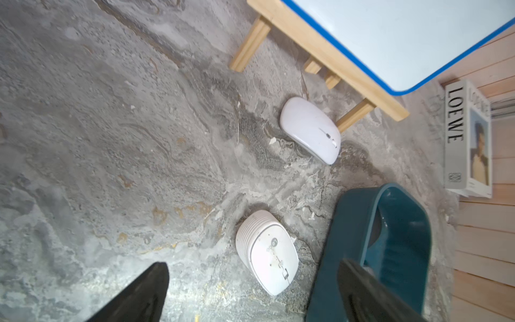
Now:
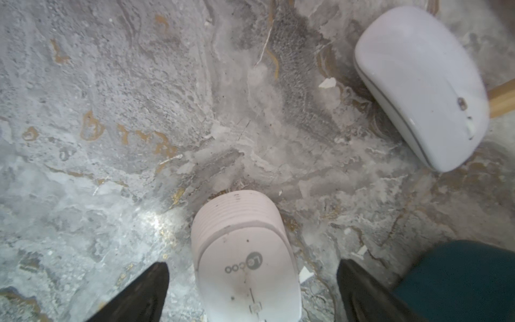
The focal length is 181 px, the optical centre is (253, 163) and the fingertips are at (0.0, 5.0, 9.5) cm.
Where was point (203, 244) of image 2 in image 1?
[250, 247]
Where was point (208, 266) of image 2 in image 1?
[256, 254]
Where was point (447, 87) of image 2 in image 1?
[319, 130]
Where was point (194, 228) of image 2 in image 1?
[239, 242]
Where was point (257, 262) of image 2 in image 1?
[275, 242]
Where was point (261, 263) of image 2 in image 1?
[277, 242]
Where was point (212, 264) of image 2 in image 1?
[258, 252]
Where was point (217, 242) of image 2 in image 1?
[256, 242]
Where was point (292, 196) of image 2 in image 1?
[274, 204]
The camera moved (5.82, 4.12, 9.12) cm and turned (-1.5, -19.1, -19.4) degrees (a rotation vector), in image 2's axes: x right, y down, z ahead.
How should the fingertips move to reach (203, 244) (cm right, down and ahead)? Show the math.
Match in image 1: (250, 247)
Lens distortion: small
Corrected for the turn = (250, 247) rotated by (1.5, 19.1, 19.4) degrees = (283, 248)
Disparity in x = 283 - 203 = 80 px
Pixels from centre = 283 - 253 = 30 px
Depth = (focal length * move right - pixels from centre * move ahead) / disparity = (181 * 5.82 - 30 * 9.12) / 80 = (1053.42 - 273.6) / 80 = 779.82 / 80 = 9.7 cm
Right of the camera ~ -2.7 cm
Down from the camera ~ 4.1 cm
Offset = (right, down, depth) - fingertips = (-2.7, 4.1, 9.7) - (0.0, 5.0, 9.5) = (-2.7, -0.9, 0.2) cm
Would closing now pinch that exact spot? maybe
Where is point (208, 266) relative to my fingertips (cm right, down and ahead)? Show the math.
Match in image 1: (256, 254)
Lens distortion: small
Corrected for the turn = (256, 254) rotated by (1.5, 19.1, 19.4) degrees = (286, 257)
Disparity in x = 286 - 208 = 78 px
Pixels from centre = 286 - 253 = 33 px
Depth = (focal length * move right - pixels from centre * move ahead) / disparity = (181 * 5.82 - 33 * 9.12) / 78 = (1053.42 - 300.96) / 78 = 752.46 / 78 = 9.6 cm
Right of the camera ~ -2.4 cm
Down from the camera ~ 5.1 cm
Offset = (right, down, depth) - fingertips = (-2.4, 5.1, 9.6) - (0.0, 5.0, 9.5) = (-2.4, 0.1, 0.1) cm
Would closing now pinch that exact spot? maybe
